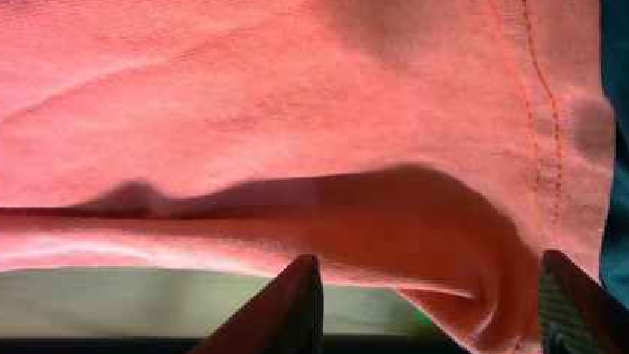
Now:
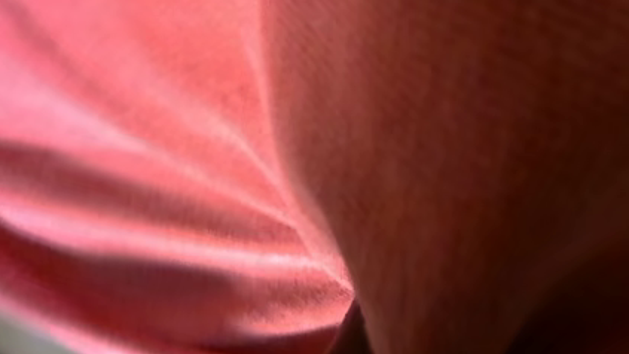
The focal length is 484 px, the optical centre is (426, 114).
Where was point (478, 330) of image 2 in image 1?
on the gripper
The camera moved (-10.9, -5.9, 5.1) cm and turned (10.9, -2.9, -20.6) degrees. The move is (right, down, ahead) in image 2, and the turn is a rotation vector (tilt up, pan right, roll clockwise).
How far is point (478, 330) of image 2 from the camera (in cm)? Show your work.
In image 1: it moves with the camera, so can't triangulate
Depth ≈ 6.3 cm
